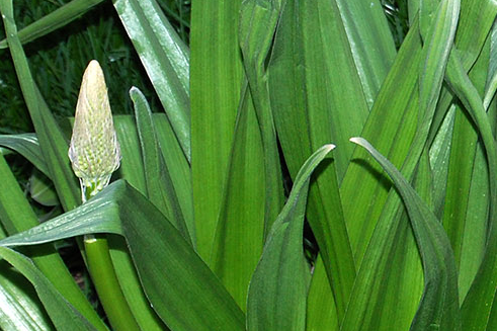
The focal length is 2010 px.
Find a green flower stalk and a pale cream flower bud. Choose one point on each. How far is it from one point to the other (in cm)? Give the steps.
Green flower stalk: pixel (94, 177), depth ≈ 120.4 cm
Pale cream flower bud: pixel (94, 134), depth ≈ 117.1 cm
Offset across the image ≈ 2.6 cm
Depth offset = 120.4 - 117.1 = 3.3 cm
Straight-line distance = √(offset across the image² + depth offset²) = √(2.6² + 3.3²) = 4.2 cm
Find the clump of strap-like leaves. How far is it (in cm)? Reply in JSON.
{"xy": [350, 269], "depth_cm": 130.5}
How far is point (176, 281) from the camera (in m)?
1.228
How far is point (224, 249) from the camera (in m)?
1.315
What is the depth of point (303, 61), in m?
1.285
